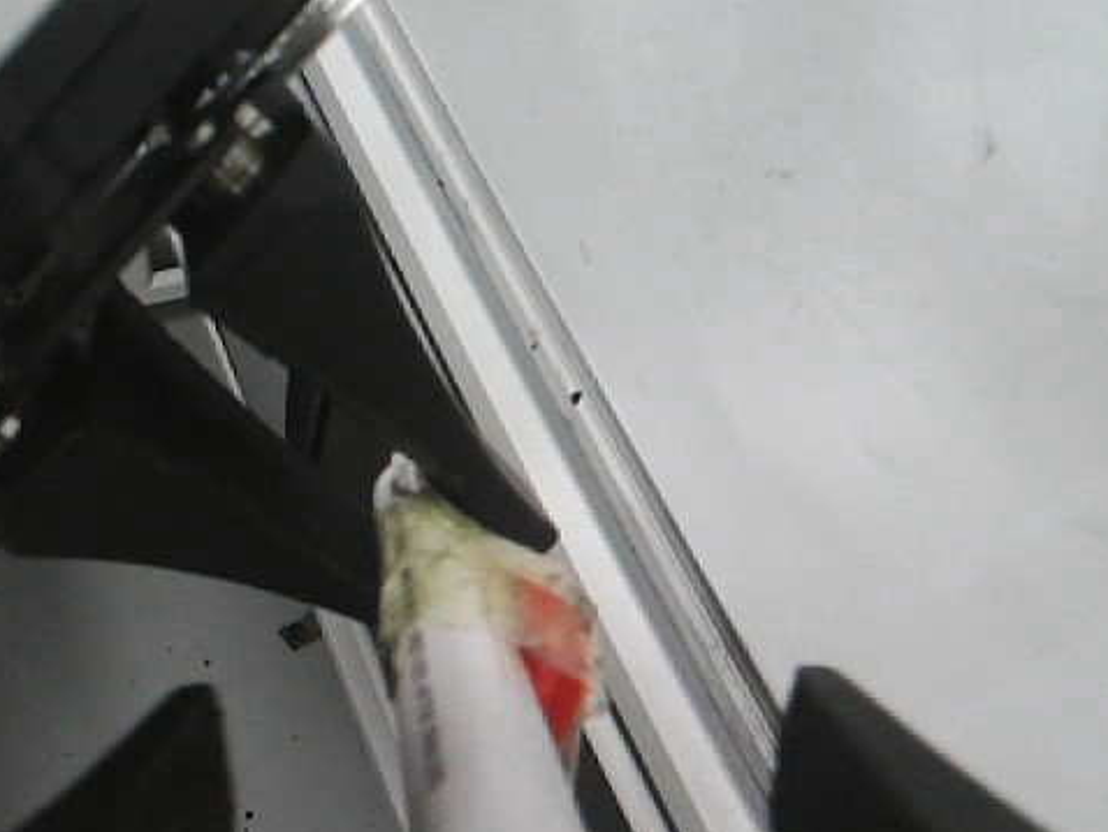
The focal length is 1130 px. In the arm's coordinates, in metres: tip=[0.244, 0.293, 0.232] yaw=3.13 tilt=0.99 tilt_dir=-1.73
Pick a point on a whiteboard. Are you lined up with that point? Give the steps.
Whiteboard: at (872, 202)
Where the gripper would land if lowered vertically: (521, 759)
Error right in the picture ≈ 0.064 m
Error up in the picture ≈ 0.098 m
Picture right, in the arm's axes = (cos(yaw), sin(yaw)) = (cos(3.13), sin(3.13)) = (-1.000, 0.012)
Picture up, in the arm's axes = (-sin(yaw), cos(yaw)) = (-0.012, -1.000)
Move = error right × picture right + error up × picture up = 0.064 × (-1.000, 0.012) + 0.098 × (-0.012, -1.000) = (-0.065, -0.097) m
Goal = tip + move = (0.244, 0.293) + (-0.065, -0.097) = (0.179, 0.196) m
Length of the move = √((-0.065)² + (-0.097)²) = 0.117 m
Lined up (within 0.02 m)? 0.117 ≥ 0.02, so no
